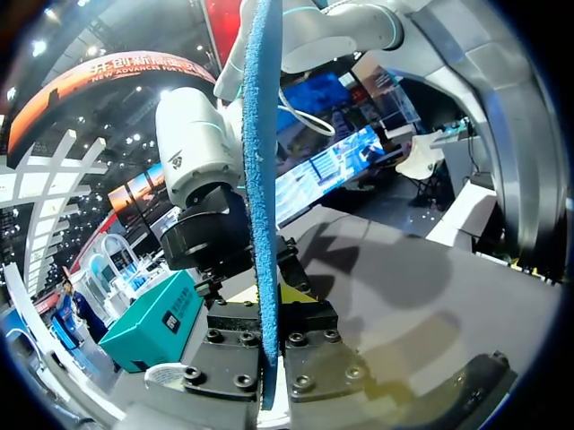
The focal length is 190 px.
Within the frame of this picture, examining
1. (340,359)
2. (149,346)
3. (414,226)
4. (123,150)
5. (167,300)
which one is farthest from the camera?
(123,150)

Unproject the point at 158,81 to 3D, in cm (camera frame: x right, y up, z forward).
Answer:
(-273.2, 298.2, 277.3)

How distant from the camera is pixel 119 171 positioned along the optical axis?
13.920 feet

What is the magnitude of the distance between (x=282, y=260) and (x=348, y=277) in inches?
8.89

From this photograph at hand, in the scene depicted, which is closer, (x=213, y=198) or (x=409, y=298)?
(x=213, y=198)

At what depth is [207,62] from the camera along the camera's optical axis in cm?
329.7

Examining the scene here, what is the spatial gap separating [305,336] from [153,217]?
597.8 cm

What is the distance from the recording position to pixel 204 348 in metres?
0.057

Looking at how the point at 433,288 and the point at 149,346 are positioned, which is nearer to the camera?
the point at 433,288

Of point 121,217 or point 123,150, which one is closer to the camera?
point 123,150

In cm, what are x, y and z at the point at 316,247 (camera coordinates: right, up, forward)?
(10.3, -9.7, 54.1)

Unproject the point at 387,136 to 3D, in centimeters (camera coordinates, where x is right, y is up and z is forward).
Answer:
(240.4, 174.8, 351.6)

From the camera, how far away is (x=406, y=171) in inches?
60.43

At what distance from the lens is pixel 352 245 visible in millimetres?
436

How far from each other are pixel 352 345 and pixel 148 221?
5988 millimetres

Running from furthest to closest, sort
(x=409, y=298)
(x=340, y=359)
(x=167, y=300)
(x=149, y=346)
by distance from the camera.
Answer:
(x=167, y=300) > (x=149, y=346) > (x=409, y=298) > (x=340, y=359)

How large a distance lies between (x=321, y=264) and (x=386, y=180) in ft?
9.712

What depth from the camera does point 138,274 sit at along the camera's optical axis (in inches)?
149.40

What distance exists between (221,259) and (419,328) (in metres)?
0.250

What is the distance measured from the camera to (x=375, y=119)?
3520 millimetres

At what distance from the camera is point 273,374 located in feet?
0.212

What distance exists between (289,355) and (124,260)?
6.087 metres

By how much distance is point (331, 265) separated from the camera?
1.364 feet
